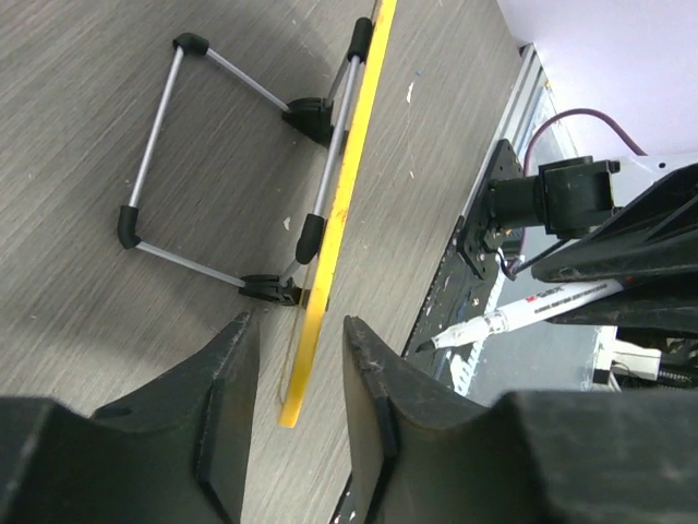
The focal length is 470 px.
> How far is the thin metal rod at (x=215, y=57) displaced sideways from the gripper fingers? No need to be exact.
Looks like 6 centimetres to the left.
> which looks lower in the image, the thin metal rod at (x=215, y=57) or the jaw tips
In the image, the jaw tips appear lower than the thin metal rod at (x=215, y=57).
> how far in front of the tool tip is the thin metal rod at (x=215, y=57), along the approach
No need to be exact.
Around 25 centimetres to go.
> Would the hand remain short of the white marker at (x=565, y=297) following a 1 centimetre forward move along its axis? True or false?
True
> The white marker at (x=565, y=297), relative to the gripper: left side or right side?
Should be right.
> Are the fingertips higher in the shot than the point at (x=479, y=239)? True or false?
False.
